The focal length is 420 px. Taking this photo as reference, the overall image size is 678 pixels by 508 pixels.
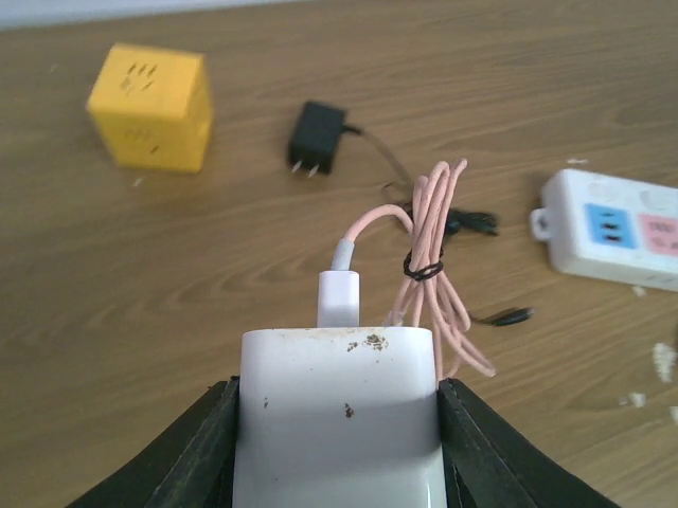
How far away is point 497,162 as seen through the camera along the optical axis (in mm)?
351

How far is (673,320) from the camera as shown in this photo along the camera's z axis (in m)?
0.30

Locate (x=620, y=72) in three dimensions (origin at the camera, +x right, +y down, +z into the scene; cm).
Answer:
(29.9, -19.7, 43.4)

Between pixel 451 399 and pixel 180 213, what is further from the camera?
pixel 180 213

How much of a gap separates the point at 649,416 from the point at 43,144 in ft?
1.51

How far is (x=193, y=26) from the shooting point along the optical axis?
383 millimetres

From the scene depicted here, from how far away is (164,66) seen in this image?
0.888 ft

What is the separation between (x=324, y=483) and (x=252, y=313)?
0.20m

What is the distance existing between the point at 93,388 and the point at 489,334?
0.24 m

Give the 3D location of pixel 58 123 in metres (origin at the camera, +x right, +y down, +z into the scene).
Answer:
(-0.212, -0.103, 0.314)

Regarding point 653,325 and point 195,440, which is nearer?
point 195,440

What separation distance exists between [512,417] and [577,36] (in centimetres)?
42.8

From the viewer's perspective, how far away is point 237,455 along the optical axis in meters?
0.06

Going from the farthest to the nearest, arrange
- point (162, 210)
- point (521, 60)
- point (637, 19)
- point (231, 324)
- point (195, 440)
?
point (637, 19) > point (521, 60) > point (162, 210) > point (231, 324) > point (195, 440)

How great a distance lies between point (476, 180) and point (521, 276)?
0.09 meters

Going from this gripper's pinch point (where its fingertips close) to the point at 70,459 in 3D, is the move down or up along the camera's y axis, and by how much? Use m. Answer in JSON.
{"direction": "down", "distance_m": 0.072}

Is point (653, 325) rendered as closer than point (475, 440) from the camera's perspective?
No

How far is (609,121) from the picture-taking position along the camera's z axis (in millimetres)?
396

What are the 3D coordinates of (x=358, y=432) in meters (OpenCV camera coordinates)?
(0.004, 0.033, 0.078)

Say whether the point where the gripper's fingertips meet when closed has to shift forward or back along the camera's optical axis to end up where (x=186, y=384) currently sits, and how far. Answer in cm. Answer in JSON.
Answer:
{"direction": "forward", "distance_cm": 14.5}

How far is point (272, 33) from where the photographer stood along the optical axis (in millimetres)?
392

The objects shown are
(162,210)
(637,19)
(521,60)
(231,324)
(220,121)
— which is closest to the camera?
(231,324)

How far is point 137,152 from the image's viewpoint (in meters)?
0.29

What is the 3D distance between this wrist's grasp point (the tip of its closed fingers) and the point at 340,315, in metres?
0.02

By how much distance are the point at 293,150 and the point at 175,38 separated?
7.05 inches

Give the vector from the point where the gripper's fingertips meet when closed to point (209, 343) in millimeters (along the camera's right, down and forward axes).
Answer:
(-79, 18, 157)

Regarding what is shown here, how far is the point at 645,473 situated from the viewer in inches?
9.78
